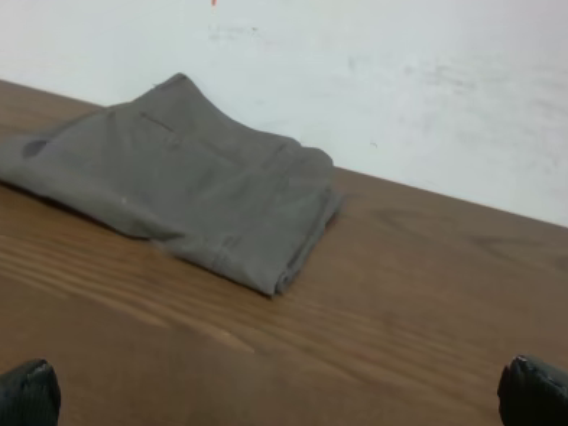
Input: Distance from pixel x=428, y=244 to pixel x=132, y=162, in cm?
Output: 31.0 cm
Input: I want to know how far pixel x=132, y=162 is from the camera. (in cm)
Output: 44.3 cm
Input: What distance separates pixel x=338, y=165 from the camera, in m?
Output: 0.609 m
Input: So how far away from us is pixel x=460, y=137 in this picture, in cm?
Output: 56.6 cm
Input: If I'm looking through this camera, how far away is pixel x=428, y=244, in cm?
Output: 49.3 cm
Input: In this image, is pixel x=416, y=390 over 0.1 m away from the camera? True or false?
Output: true
